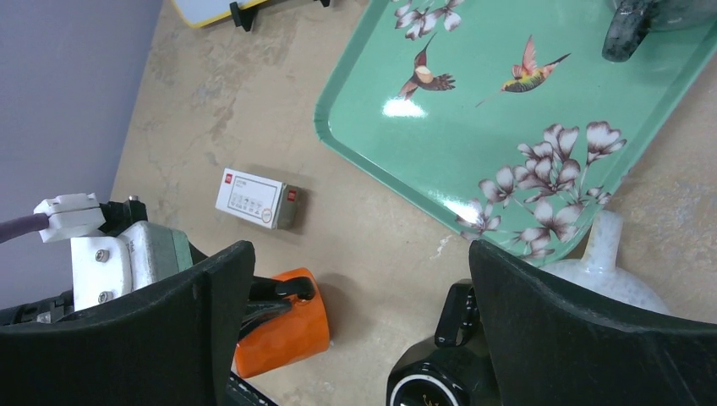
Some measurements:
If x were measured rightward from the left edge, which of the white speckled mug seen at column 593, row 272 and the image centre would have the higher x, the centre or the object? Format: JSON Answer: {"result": "the object"}
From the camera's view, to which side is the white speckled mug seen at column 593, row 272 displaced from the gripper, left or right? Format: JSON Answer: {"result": "right"}
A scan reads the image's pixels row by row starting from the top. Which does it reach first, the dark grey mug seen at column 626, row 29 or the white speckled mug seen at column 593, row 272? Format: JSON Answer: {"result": "the dark grey mug"}
